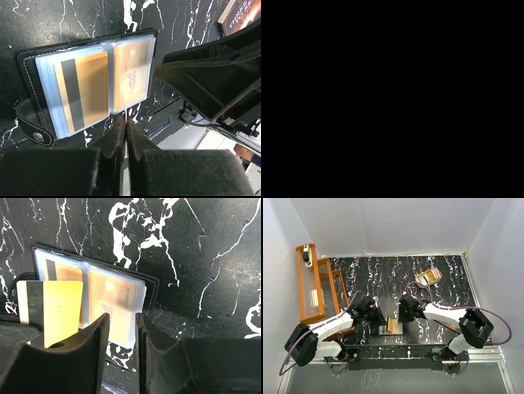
Q: Going 20 mm along the direction the fingers point: short of the thin gold-orange card seen at x=57, y=308 still?
A: No
Q: Determine the left-right offset of the thin gold-orange card seen at x=57, y=308 from the fingertips. Measure in millimetres. Reply in plain English.
A: 63 mm to the left to line up with the thin gold-orange card seen at x=57, y=308.
